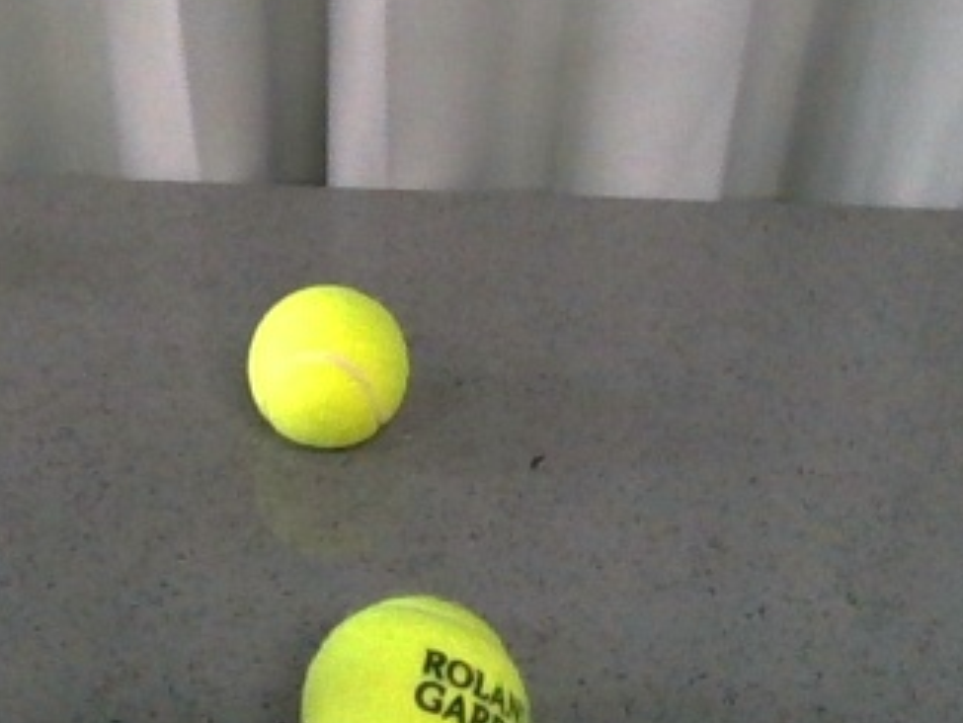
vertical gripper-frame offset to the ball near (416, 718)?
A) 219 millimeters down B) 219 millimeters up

A) 219 millimeters down

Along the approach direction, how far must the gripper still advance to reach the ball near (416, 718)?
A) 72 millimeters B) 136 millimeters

B) 136 millimeters

